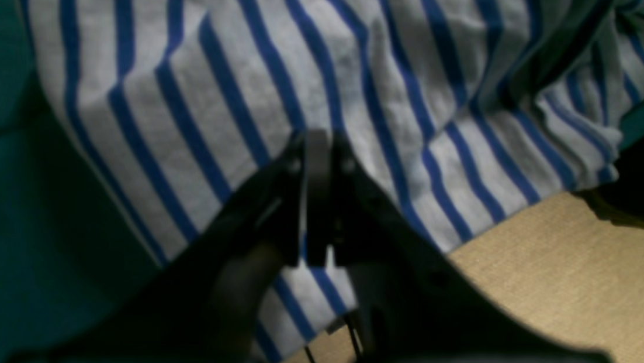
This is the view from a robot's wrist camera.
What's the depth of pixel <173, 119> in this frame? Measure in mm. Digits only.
146
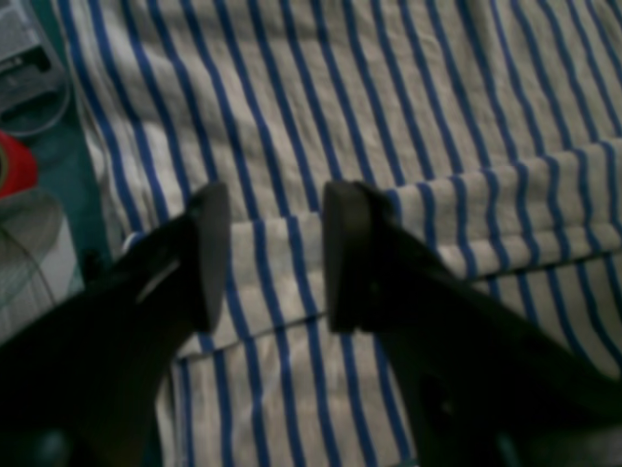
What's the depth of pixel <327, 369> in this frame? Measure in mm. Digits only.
192
